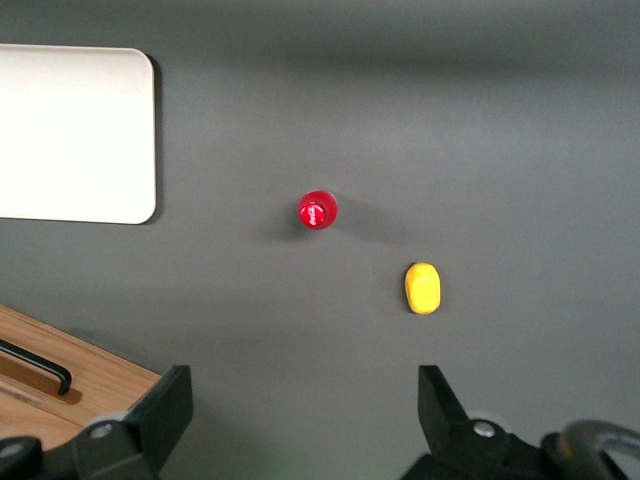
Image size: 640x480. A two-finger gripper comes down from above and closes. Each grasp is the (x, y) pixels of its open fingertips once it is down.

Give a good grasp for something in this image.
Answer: [[398, 286], [443, 285]]

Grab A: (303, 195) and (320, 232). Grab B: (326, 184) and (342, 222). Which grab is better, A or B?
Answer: A

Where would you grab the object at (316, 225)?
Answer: [[298, 193], [334, 225]]

